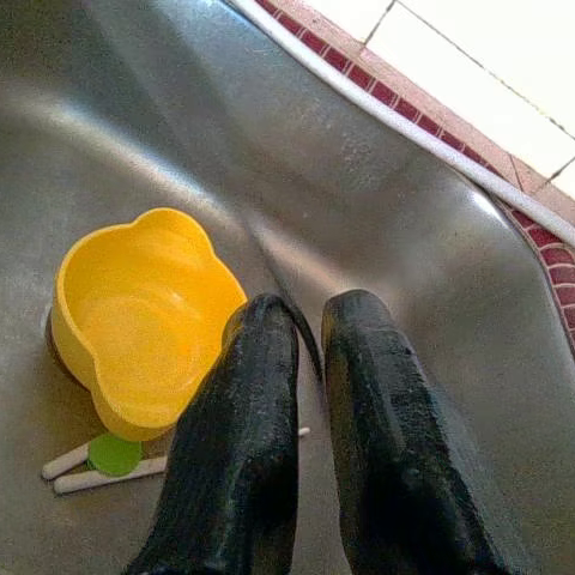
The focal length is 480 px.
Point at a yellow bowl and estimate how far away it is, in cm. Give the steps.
Location: (140, 314)
Edge pixels: (69, 371), (226, 267)
Size in pixels = sqrt((226 - 69)^2 + (371 - 267)^2) = 188 px
True size: about 10.4 cm
Depth = focal length * true size / size in pixels = 480 * 10.4 / 188 = 26.6 cm
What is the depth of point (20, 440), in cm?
23.0
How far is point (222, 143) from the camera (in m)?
0.344
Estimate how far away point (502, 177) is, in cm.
33.5
